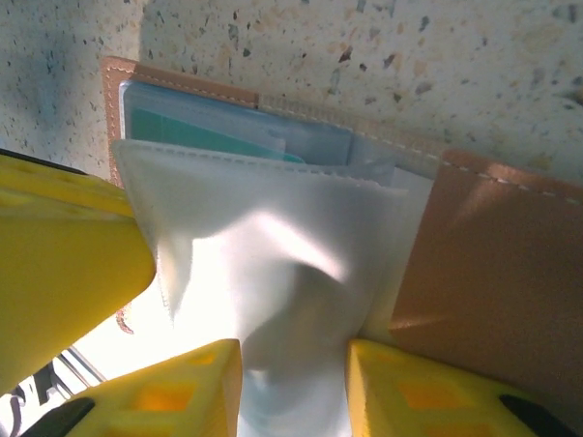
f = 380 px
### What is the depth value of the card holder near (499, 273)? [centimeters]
6.6 centimeters

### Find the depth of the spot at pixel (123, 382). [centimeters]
6.8 centimeters

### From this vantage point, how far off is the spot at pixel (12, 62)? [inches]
6.4 inches

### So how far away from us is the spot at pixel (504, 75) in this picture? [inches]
2.4 inches

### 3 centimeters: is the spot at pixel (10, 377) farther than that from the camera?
Yep

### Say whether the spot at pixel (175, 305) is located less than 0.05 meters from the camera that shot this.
Nope

